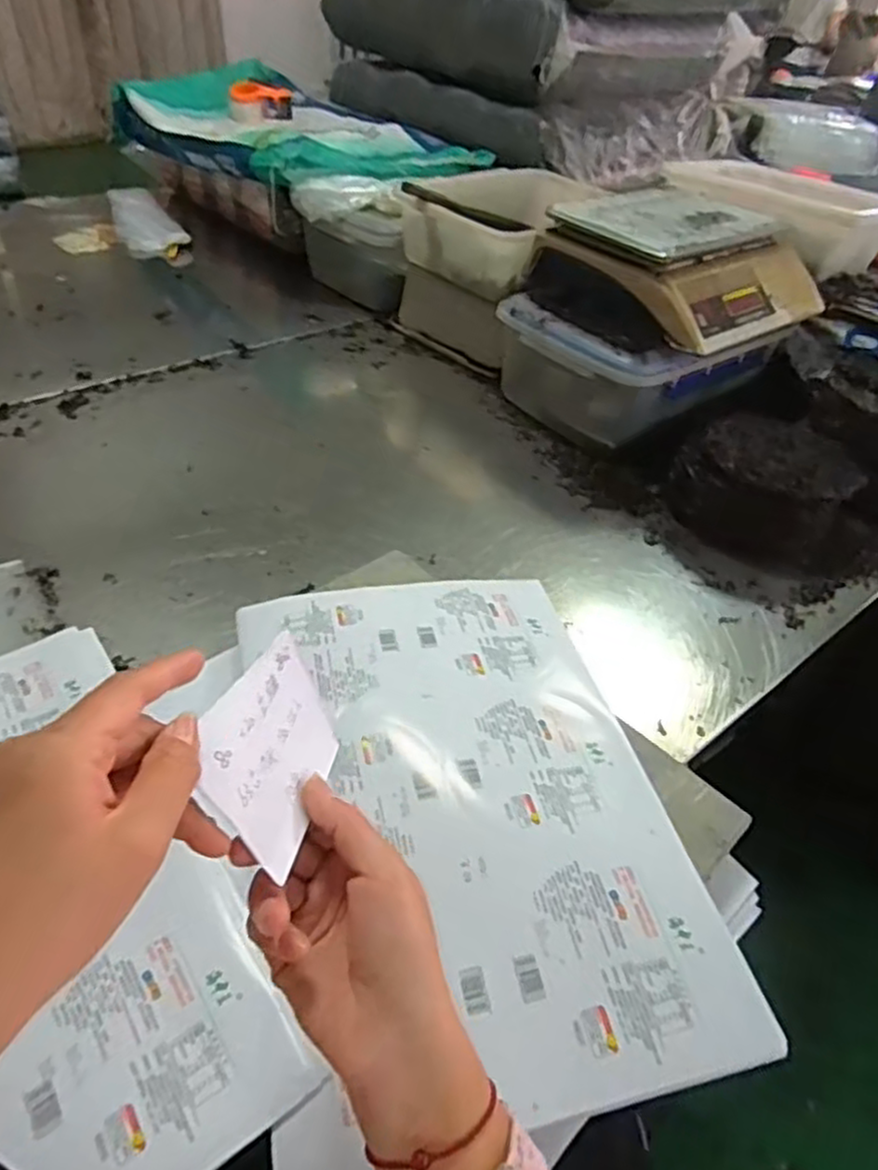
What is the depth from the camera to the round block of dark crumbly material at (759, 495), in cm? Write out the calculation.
Opposite edges: (665, 484), (868, 484)
Actual size across the line of sight ≈ 27.5 cm
Apparent size = 868 − 665 = 203 px
Focal length ≈ 730 px
Distance = focal length × actual size / apparent size = 730 × 27.5 / 203 = 98.9 cm
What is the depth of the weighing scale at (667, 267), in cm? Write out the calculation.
Opposite edges: (544, 229), (820, 313)
Actual size across the line of sight ≈ 43.5 cm
Apparent size = √((820 − 544)² + (313 − 229)²) = 288 px
Distance = focal length × actual size / apparent size = 730 × 43.5 / 288 = 110.3 cm
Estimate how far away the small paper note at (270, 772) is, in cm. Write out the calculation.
Opposite edges: (282, 632), (282, 886)
Actual size across the line of sight ≈ 12.8 cm
Apparent size = 886 − 632 = 254 px
Distance = focal length × actual size / apparent size = 730 × 12.8 / 254 = 36.8 cm
